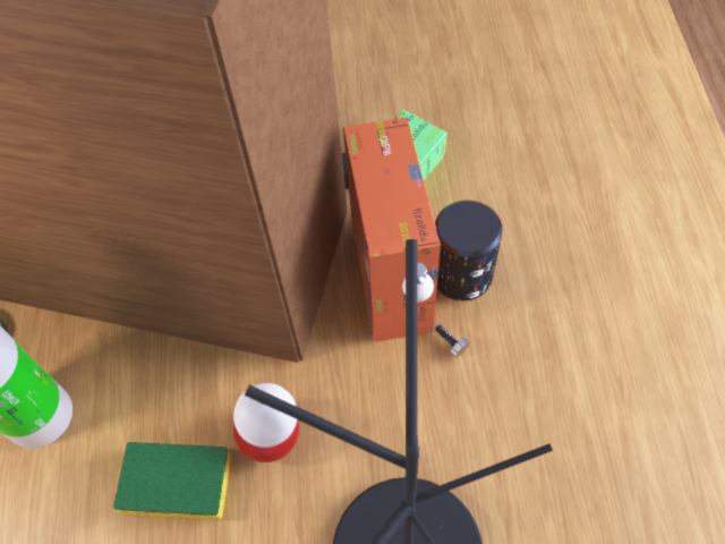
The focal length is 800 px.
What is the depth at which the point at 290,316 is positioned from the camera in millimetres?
824

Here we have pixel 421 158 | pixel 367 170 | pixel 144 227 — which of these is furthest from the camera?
pixel 421 158

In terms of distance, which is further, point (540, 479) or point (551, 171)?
point (551, 171)

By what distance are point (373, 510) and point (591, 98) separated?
0.632 m

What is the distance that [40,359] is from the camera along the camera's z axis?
93.7 centimetres

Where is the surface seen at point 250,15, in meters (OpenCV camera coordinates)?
(-0.075, -0.172, 0.540)

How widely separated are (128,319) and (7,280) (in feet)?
0.466

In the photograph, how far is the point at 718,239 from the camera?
3.216 ft

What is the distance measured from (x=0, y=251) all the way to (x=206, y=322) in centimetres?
22.7

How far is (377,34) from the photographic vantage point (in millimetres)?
1173

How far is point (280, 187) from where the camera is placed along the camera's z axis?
27.24 inches

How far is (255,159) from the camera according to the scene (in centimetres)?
60.9

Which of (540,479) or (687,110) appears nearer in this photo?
(540,479)

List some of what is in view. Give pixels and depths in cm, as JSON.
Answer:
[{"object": "bolt", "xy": [453, 341], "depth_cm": 91.0}, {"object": "box", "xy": [390, 221], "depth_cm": 78.0}, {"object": "ball", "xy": [263, 418], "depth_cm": 52.6}, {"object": "can", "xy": [467, 248], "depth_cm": 86.0}]

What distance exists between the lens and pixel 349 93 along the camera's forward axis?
3.671 ft

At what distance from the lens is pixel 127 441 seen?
884 millimetres

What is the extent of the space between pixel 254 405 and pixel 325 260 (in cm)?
42.9

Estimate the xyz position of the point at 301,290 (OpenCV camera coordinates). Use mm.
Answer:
(-64, 20, 850)
